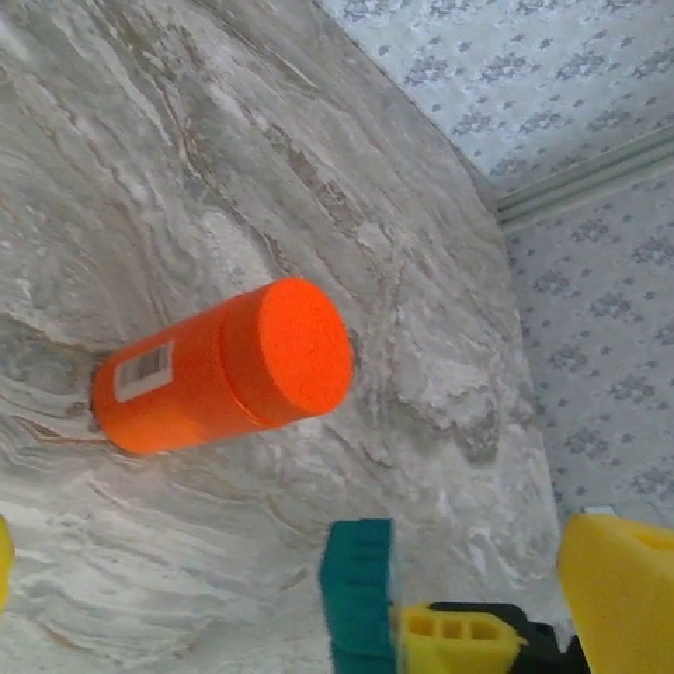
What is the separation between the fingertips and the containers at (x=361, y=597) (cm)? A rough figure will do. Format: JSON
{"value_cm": 9}
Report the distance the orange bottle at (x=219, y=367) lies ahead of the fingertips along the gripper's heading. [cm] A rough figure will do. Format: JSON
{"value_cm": 10}
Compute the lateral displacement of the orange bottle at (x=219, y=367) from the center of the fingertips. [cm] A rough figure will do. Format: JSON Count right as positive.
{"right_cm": -2}
